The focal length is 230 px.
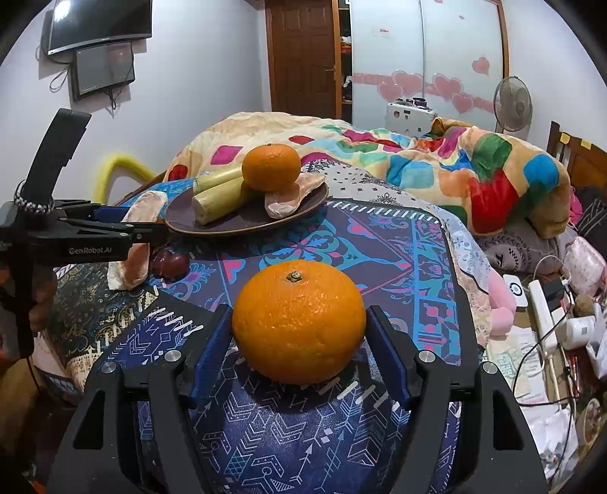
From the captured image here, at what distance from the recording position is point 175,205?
0.862 feet

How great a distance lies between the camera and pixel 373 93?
155.0cm

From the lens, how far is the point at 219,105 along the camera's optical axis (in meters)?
1.71

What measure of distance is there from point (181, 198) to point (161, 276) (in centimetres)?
14.1

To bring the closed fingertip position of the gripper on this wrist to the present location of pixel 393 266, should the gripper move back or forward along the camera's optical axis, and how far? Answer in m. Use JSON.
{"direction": "forward", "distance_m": 0.050}

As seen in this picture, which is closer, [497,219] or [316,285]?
[316,285]

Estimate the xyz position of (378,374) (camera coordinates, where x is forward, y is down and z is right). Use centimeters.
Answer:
(11.1, 6.7, 4.5)

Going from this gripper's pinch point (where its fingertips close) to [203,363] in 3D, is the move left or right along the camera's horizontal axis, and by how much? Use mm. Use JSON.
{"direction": "left", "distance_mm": 34}

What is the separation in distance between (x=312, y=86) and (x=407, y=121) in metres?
1.36

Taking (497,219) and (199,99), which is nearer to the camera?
(497,219)

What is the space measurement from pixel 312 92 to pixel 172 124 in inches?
63.23

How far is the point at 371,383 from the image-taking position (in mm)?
107

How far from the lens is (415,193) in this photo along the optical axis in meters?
0.44

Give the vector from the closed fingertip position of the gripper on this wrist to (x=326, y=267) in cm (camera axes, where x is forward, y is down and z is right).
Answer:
(-1.5, -2.9, 1.3)

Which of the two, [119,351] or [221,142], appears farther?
[221,142]

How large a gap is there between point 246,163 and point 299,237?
9.4cm

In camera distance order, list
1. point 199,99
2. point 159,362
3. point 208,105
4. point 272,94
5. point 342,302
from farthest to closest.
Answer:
point 272,94
point 208,105
point 199,99
point 342,302
point 159,362

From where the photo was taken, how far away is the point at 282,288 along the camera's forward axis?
10.1 cm

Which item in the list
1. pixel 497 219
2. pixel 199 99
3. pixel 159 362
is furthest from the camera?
pixel 199 99

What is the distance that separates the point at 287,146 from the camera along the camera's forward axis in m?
0.23

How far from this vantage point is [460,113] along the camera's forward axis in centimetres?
132.2

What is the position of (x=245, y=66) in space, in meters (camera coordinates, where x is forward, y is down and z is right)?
(1.841, -1.923, -0.534)

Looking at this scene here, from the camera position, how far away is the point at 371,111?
164.8 cm

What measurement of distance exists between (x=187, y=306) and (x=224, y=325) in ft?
0.23

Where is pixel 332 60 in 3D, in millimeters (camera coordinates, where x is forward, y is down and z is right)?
(1852, -2011, 383)

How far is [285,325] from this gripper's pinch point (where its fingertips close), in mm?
41

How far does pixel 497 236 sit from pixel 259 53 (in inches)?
114.62
